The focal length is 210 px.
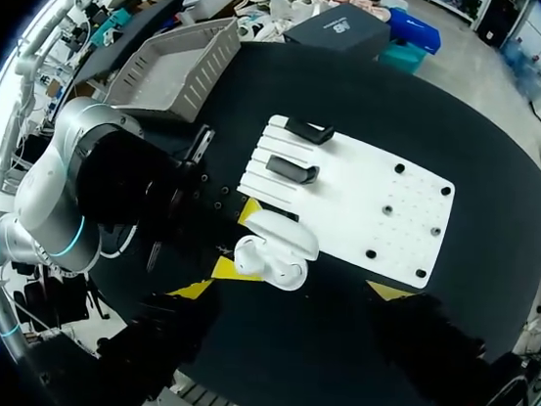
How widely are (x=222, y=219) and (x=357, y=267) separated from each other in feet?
0.63

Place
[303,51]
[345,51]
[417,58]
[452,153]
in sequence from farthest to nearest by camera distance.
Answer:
[417,58], [345,51], [303,51], [452,153]

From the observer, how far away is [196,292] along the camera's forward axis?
0.09 m

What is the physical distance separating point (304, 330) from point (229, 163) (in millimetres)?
271

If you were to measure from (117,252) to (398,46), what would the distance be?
4.747ft

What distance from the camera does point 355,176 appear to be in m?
0.25

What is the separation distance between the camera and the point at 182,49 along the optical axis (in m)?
0.41

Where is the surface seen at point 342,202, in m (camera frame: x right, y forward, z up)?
(0.092, 0.253, 0.001)

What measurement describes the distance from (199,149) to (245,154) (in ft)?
0.50

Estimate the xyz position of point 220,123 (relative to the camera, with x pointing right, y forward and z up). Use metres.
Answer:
(-0.088, 0.331, 0.136)

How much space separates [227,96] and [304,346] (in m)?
0.43

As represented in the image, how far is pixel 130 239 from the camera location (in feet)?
1.16

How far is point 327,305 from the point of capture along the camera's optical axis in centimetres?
24.5

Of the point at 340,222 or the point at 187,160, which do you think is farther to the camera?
the point at 340,222

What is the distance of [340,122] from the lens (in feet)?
0.91

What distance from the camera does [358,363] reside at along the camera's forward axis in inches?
8.52

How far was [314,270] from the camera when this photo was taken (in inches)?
10.13

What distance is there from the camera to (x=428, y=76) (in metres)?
0.94

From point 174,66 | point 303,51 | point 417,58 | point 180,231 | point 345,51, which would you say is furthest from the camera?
point 417,58

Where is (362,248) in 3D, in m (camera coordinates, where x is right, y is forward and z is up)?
(0.116, 0.238, -0.057)

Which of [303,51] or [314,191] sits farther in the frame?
[303,51]

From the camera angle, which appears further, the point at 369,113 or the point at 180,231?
the point at 369,113

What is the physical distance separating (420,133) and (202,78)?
14.89 inches
